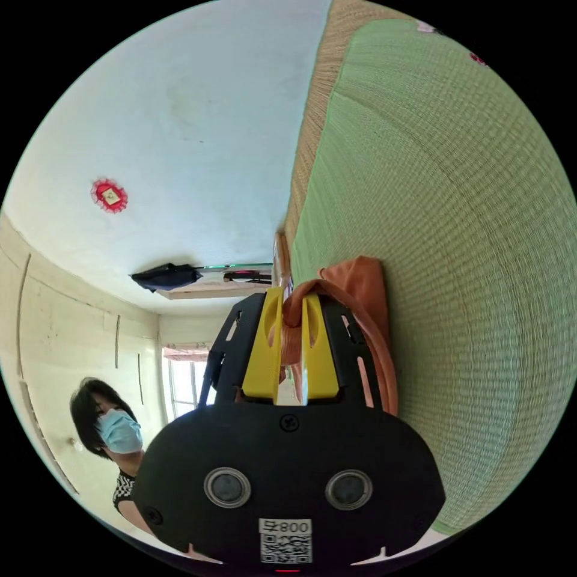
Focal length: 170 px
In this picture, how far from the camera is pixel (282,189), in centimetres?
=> 74.2 centimetres
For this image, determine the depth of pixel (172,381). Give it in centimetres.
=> 282.3 centimetres
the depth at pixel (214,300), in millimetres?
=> 2462 millimetres
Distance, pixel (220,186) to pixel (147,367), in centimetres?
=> 355.9 centimetres
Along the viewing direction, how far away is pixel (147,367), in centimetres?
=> 236.0 centimetres
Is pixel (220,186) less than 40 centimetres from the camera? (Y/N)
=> N
